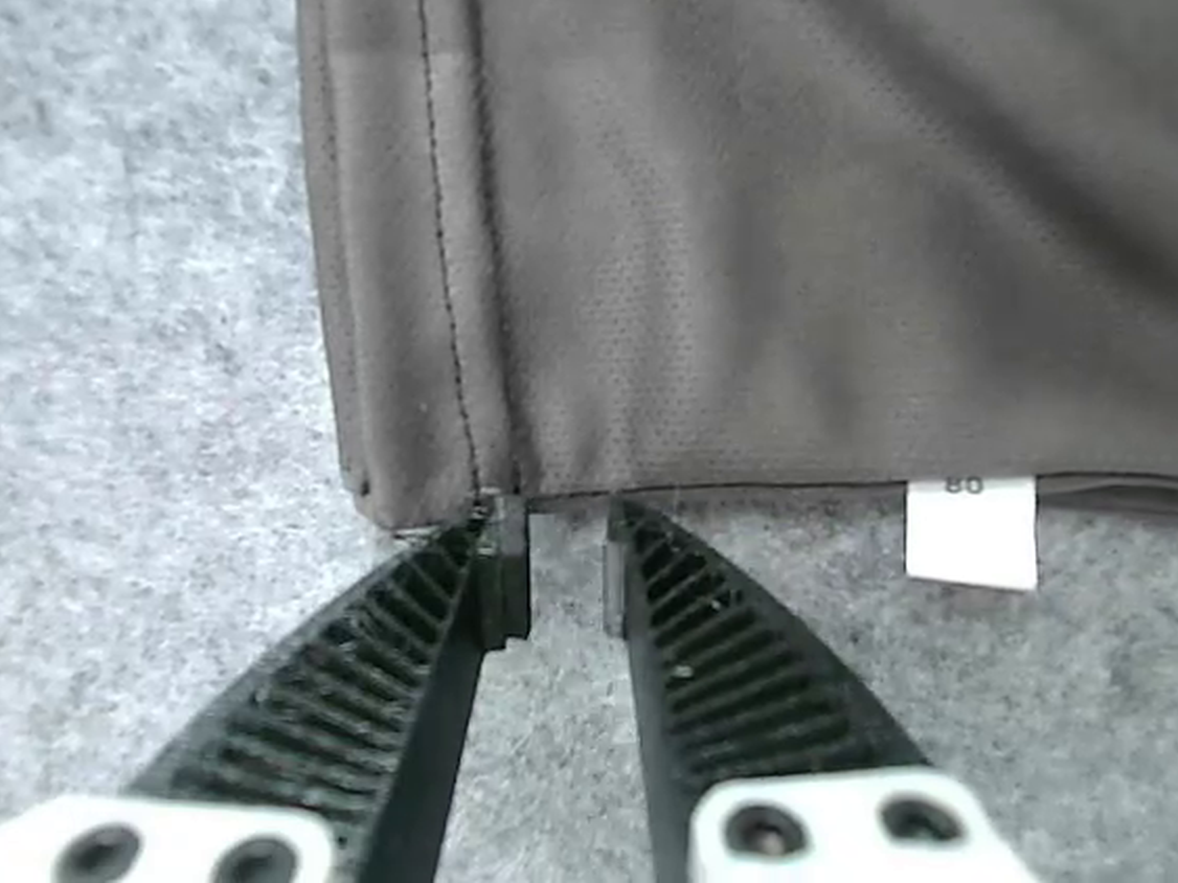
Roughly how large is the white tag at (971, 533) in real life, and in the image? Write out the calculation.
Real size ≈ 1.7 cm
Edges: (907, 533), (1034, 533)
Size in the image = 1034 − 907 = 127 px
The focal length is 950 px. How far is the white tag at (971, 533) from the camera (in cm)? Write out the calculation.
Depth = focal length × real size ÷ size in the image = 950 × 1.7 ÷ 127 = 12.7 cm
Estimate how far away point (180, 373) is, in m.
0.135
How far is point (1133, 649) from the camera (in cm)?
13.2
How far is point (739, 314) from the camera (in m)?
0.125
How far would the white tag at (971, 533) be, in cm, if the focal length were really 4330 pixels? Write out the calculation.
Depth = focal length × real size ÷ size in the image = 4330 × 1.7 ÷ 127 = 58.0 cm
